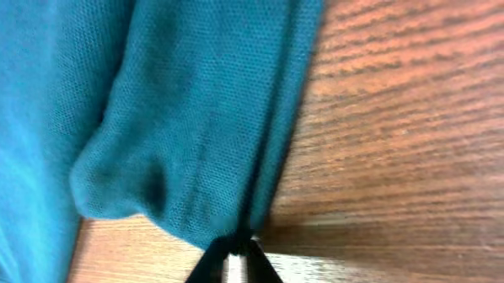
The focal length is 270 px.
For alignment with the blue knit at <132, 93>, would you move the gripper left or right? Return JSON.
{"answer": "left"}
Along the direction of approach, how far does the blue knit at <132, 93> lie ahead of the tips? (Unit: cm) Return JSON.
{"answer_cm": 1.5}
